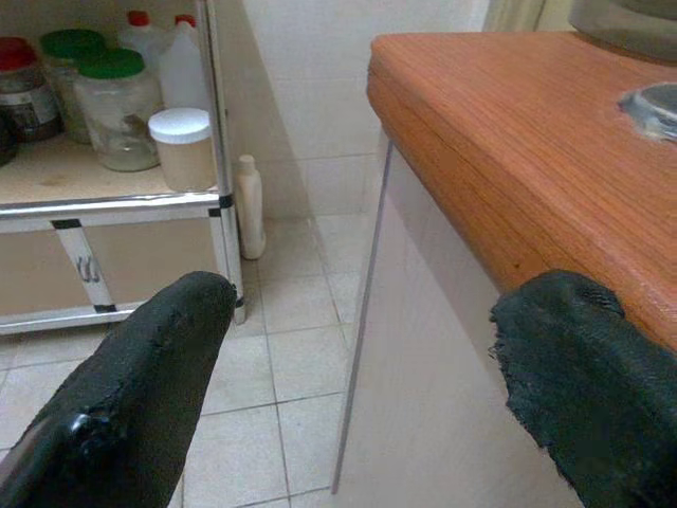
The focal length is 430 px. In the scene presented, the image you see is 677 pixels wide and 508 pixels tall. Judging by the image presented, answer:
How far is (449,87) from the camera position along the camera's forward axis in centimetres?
19.7

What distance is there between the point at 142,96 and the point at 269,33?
0.35m

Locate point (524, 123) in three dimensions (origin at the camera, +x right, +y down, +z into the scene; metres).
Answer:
(0.073, -0.049, 0.169)

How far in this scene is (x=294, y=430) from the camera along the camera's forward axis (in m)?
0.85

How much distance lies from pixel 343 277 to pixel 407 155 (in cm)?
93.5

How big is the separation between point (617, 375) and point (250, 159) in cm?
109.5

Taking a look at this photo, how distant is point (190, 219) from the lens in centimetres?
83.9

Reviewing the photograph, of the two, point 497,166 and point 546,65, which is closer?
point 497,166

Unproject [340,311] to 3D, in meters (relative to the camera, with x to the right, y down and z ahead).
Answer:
(0.003, 0.155, 1.064)

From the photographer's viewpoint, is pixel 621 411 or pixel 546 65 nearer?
pixel 621 411

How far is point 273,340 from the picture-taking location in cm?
100.1

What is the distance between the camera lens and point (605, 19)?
0.26 m

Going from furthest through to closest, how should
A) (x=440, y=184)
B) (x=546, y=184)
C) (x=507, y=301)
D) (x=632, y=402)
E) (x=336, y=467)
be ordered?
(x=336, y=467) → (x=440, y=184) → (x=546, y=184) → (x=507, y=301) → (x=632, y=402)

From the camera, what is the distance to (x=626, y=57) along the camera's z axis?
0.24m

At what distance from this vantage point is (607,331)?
70mm

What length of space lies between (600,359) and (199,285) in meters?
0.08

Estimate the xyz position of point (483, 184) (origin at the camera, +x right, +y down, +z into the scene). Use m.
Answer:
(0.052, -0.023, 0.154)

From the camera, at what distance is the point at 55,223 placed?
30.97 inches

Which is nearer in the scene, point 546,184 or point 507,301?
point 507,301

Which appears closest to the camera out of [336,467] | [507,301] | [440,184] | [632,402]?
[632,402]

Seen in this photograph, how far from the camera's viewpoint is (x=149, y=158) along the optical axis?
0.87 metres

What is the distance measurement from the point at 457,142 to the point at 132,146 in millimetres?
825

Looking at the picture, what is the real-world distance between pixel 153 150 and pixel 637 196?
0.89 meters
